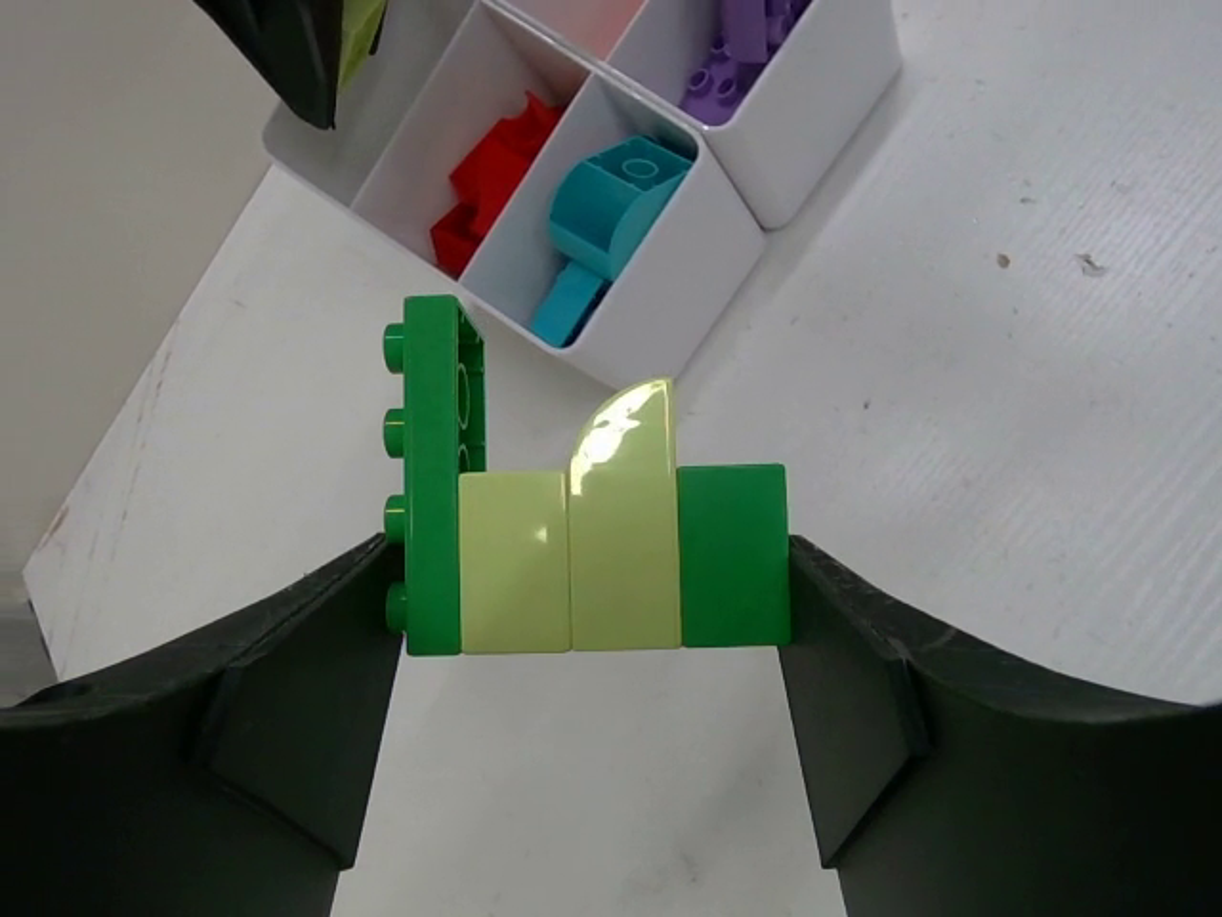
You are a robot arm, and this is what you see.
> If this photo were flipped vertically, top to bottom, would the green brick at (732, 505) be on the left or right side of the yellow-green lego at (510, 511)?
right
> Put a dot at the midpoint of the green brick at (732, 505) and the yellow-green lego at (510, 511): is the green brick at (732, 505) to the dot's right or left?
right
